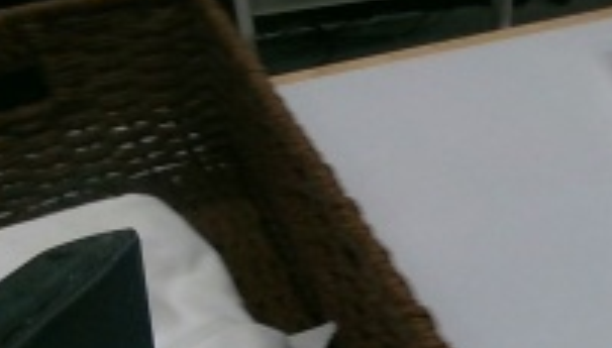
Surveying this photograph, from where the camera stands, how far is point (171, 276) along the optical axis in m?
0.297

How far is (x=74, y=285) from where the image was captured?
0.081 metres

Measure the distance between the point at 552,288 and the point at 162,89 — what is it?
0.248 m

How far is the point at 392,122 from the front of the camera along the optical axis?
46.7cm

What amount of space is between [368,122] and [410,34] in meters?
1.691

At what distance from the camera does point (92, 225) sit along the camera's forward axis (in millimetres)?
296

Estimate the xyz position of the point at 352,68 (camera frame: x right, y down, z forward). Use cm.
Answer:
(4.2, -9.1, 57.6)

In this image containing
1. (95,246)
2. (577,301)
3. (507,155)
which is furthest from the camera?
(507,155)

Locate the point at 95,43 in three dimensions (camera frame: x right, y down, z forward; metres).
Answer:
(-0.110, -0.069, 0.378)

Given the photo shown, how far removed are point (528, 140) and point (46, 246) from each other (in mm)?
300

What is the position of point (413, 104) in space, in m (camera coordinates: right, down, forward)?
(0.080, -0.051, 0.485)

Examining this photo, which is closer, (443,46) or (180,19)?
(180,19)

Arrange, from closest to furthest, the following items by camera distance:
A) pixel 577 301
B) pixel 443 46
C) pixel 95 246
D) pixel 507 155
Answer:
1. pixel 95 246
2. pixel 577 301
3. pixel 507 155
4. pixel 443 46

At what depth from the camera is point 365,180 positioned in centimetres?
41.5

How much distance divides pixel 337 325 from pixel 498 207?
0.160m

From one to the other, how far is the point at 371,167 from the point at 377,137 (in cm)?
3.6

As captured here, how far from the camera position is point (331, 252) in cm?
22.5

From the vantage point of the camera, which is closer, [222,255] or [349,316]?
[349,316]

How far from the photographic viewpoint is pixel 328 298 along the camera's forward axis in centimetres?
26.1

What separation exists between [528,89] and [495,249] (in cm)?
19.0

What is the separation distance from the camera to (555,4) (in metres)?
2.349

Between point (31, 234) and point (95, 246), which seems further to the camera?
point (31, 234)

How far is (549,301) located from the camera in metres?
0.313
